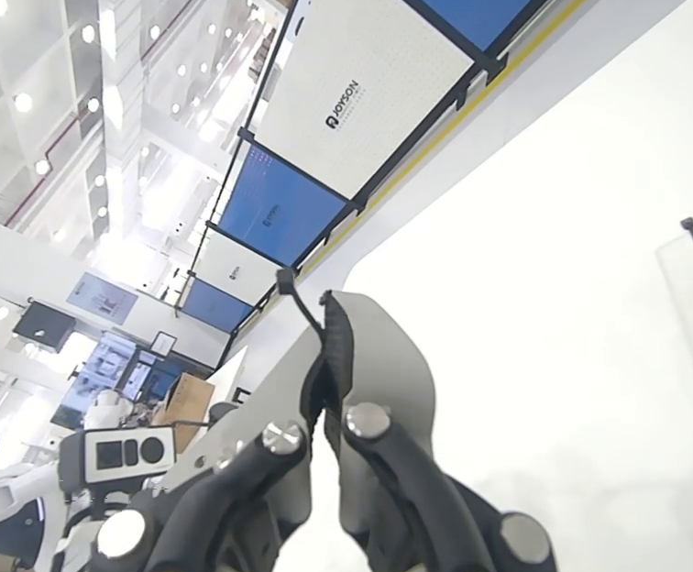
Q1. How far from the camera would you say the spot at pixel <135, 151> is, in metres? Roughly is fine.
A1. 6.2

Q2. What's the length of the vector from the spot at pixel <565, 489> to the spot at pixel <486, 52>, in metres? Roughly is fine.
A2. 2.5

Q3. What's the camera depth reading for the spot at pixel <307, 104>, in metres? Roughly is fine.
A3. 2.7

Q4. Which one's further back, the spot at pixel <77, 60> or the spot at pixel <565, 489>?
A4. spot at pixel <77, 60>

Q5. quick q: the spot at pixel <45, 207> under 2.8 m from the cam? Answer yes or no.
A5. no

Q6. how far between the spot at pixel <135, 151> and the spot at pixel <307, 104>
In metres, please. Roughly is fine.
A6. 4.5

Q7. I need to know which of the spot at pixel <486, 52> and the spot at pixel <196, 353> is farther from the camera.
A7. spot at pixel <196, 353>

